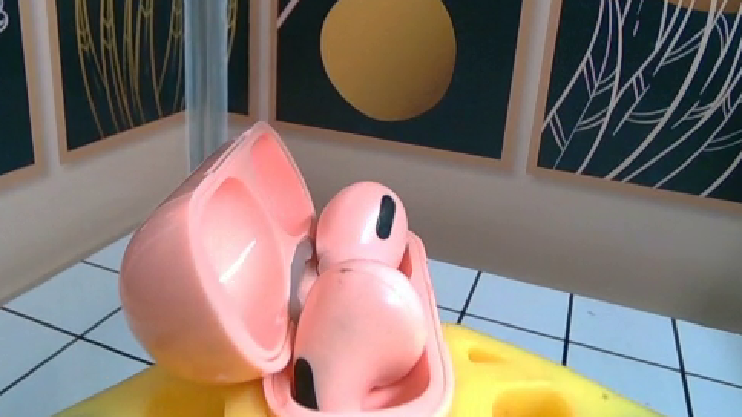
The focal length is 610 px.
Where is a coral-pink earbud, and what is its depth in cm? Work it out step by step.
Location: (359, 344)
Endpoints: (359, 261), (359, 410)
Span in the image = 410 - 261 = 149 px
True span ≈ 1.6 cm
Depth = focal length * true span / span in the image = 610 * 1.6 / 149 = 6.6 cm
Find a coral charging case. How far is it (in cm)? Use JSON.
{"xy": [206, 278], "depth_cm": 5.8}
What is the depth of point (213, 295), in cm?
5.7
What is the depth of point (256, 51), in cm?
82.2
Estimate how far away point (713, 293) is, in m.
0.67
